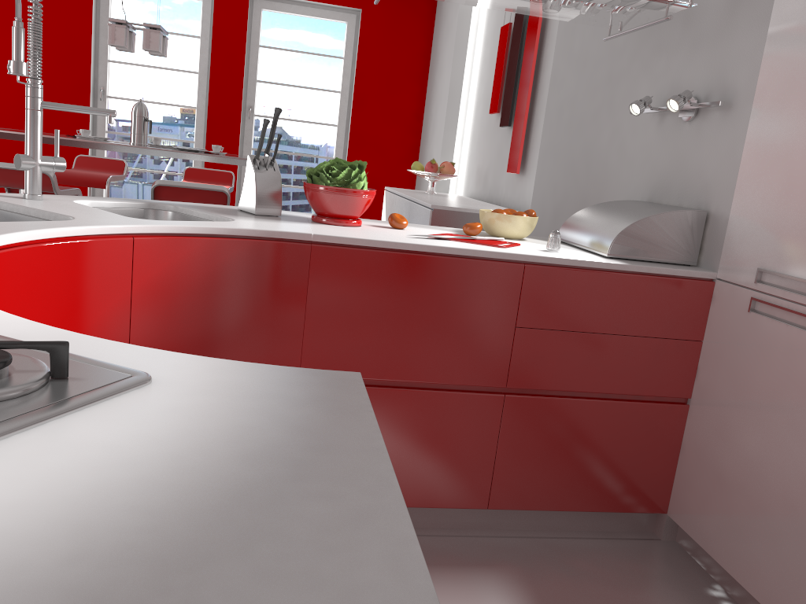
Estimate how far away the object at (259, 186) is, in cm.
219.9
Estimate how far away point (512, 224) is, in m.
2.36
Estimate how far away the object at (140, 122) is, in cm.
446.0
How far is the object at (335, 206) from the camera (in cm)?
218.8
